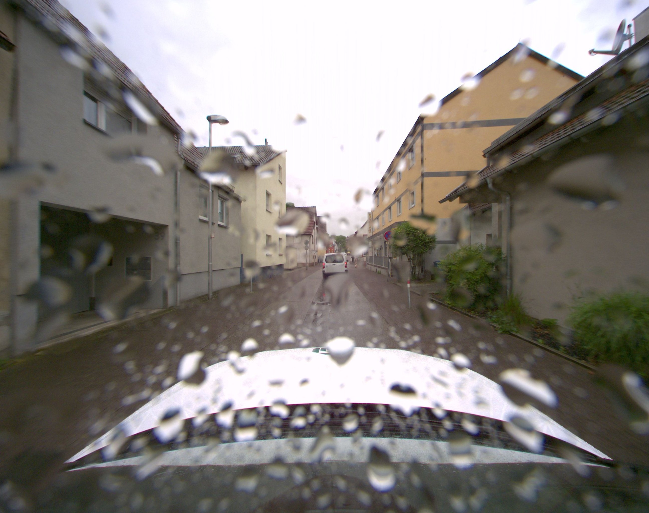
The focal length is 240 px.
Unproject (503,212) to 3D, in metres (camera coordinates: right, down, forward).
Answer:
(4.67, -1.12, 6.50)

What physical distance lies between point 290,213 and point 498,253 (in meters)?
37.3

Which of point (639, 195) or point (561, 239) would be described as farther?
point (561, 239)

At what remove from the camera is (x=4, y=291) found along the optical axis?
3472 millimetres

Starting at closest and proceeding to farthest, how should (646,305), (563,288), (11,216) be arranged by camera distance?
(646,305), (11,216), (563,288)

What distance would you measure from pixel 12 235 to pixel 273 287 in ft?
27.7

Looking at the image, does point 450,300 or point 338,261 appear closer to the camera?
point 450,300

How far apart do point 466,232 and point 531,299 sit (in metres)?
8.77

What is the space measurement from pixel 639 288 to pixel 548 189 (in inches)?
94.6

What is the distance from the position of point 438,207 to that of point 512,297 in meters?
8.83

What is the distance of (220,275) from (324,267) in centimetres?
742

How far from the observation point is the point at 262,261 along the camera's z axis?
1464 centimetres

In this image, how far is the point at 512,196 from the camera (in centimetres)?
619

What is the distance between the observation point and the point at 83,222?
6.66 m

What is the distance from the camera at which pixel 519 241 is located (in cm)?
594

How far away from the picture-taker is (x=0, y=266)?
3.46m

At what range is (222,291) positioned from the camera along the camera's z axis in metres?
10.1

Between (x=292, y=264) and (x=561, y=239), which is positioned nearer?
(x=561, y=239)

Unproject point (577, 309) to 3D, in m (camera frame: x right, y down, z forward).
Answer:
(3.52, 0.76, 3.45)

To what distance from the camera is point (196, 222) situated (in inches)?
331

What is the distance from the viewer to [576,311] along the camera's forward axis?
348 centimetres

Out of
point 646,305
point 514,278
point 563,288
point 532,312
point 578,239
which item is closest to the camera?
point 646,305

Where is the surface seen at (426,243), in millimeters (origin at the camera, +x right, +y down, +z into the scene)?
(4785, -572, 11944)
